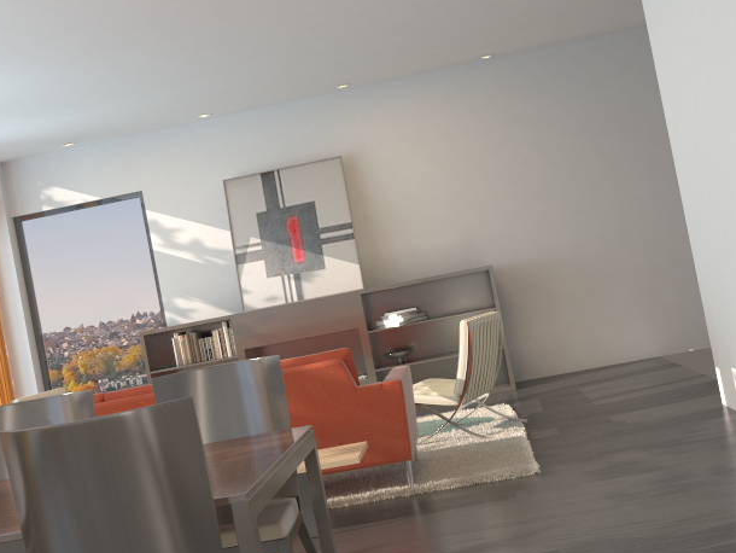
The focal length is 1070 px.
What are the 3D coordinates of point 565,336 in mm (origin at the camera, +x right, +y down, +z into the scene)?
(1912, 579, 10459)

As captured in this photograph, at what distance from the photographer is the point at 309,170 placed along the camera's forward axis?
1052 centimetres

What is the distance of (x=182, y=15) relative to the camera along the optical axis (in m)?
7.00

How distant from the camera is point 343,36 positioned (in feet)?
27.7

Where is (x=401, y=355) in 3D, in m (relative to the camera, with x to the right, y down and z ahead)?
(0.31, 0.74, 9.99)

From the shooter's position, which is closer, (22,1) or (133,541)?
(133,541)

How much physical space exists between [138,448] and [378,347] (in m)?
8.12

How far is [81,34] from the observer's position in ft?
22.9

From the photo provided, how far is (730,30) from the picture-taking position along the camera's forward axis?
5188 mm

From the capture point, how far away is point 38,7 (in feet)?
20.6

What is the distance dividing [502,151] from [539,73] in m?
0.84

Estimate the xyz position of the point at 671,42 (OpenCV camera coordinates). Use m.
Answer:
(1.80, -1.39, 6.41)

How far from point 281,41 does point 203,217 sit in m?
2.99

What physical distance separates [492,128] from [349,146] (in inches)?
56.0

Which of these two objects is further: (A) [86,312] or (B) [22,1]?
(A) [86,312]

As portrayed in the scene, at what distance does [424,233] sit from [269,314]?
1.76 metres

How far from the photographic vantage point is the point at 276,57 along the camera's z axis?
8.69 meters

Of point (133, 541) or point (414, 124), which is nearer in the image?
point (133, 541)

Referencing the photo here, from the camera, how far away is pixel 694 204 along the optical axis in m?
6.63

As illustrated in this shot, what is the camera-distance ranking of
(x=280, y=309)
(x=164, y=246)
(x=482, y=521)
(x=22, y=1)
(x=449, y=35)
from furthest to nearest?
(x=164, y=246) > (x=280, y=309) > (x=449, y=35) > (x=22, y=1) > (x=482, y=521)

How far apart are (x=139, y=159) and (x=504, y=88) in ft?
12.3

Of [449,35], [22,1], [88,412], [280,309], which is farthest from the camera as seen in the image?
[280,309]

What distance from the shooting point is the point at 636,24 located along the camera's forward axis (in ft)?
33.5
